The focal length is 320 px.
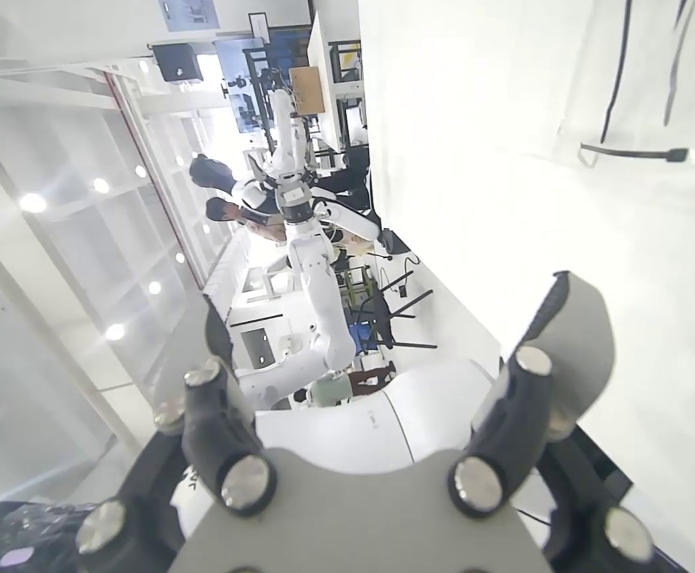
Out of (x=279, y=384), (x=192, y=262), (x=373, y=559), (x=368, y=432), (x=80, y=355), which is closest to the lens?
(x=373, y=559)

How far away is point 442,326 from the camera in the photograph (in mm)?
2324

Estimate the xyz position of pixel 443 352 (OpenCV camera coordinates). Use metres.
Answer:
(0.818, 0.534, 2.420)

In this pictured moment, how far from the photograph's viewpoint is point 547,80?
0.193 metres

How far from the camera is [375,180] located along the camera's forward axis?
728 mm

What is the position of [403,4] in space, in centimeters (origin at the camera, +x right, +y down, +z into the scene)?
(7.9, -38.1, 38.7)

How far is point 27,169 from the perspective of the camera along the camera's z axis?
3.473 meters

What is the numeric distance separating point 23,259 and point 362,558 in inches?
187.87

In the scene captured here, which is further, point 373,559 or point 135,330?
point 135,330

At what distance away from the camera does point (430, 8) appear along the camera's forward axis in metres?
0.323

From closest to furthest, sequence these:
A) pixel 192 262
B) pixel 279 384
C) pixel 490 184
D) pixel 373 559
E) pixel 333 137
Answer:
pixel 373 559 < pixel 490 184 < pixel 279 384 < pixel 333 137 < pixel 192 262

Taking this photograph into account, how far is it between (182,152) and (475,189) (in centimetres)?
611.2

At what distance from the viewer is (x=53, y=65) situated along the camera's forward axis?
3.706 meters

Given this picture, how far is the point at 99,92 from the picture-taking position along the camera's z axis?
4265 mm

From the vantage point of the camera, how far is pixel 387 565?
0.161 feet

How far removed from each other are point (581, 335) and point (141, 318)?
5401mm

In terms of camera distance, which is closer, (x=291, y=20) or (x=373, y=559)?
(x=373, y=559)

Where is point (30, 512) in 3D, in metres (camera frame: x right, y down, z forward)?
(-0.473, 0.340, 0.496)

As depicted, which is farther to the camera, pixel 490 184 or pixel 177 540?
pixel 490 184

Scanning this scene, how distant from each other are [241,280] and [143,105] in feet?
10.303

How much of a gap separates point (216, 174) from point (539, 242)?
2115 millimetres

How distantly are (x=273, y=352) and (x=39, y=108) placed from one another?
14.889 feet

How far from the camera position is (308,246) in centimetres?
65.9
